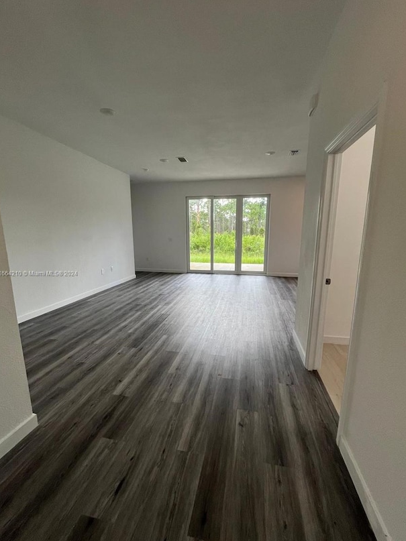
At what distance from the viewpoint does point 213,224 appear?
688cm

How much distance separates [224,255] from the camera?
22.8 feet

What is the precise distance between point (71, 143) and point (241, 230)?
4.51 meters

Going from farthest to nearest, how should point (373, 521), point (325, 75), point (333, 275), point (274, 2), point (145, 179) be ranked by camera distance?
point (145, 179) → point (333, 275) → point (325, 75) → point (274, 2) → point (373, 521)

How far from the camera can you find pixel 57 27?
1693 millimetres

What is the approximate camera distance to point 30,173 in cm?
343

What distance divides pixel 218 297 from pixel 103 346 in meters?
2.48

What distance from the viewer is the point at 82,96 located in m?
2.52

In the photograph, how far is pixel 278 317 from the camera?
139 inches

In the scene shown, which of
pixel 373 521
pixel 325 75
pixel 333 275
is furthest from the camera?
pixel 333 275

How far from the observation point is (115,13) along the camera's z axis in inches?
62.1

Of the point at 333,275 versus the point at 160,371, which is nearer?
the point at 160,371

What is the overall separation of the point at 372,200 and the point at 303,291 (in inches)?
57.7

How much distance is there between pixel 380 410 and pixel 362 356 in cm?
25

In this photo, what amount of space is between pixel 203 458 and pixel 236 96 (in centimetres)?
327

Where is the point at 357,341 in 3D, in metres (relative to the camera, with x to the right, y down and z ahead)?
(0.85, 0.39, 1.22)

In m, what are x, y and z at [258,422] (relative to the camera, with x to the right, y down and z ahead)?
(0.40, 1.09, 1.59)

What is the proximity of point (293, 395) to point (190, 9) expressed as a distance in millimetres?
2938

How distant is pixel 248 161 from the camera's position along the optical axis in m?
4.87

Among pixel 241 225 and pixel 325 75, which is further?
pixel 241 225

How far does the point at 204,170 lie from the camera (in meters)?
5.54

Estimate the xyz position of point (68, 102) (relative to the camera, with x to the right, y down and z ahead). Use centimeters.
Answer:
(-155, -193, 264)

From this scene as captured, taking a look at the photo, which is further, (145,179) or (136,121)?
(145,179)
